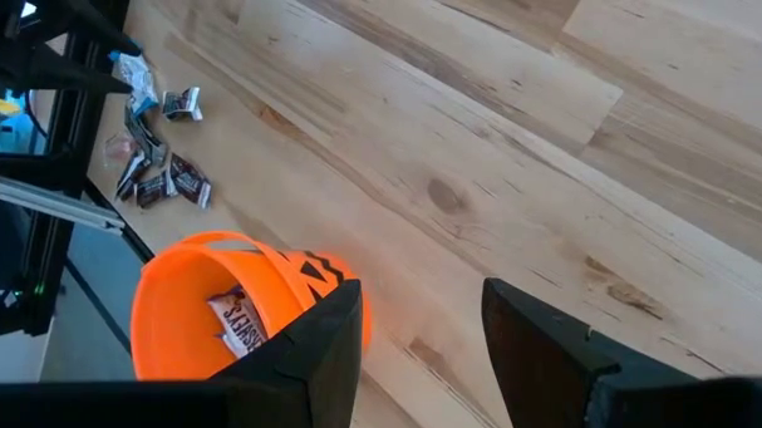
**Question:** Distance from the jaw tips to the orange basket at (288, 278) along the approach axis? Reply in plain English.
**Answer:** Along the gripper's pointing direction, the orange basket at (288, 278) lies ahead of the fingertips by 12.7 cm.

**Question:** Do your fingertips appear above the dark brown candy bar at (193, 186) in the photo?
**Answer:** No.

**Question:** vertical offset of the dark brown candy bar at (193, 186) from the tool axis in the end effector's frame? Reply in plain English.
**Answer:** The up/down offset of the dark brown candy bar at (193, 186) from the tool axis, in the end effector's frame, is 5.1 cm down.

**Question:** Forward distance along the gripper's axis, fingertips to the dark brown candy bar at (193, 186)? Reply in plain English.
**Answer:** Counting only the direction the gripper points, the dark brown candy bar at (193, 186) is ahead of the jaw tips by 30.5 cm.

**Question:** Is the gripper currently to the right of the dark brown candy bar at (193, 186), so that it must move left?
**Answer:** yes

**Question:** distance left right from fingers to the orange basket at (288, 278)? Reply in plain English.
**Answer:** The lateral move that lines the hand up with the orange basket at (288, 278) is 7.3 cm to the left.

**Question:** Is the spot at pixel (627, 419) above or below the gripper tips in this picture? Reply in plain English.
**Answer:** The spot at pixel (627, 419) appears below the gripper tips in the picture.

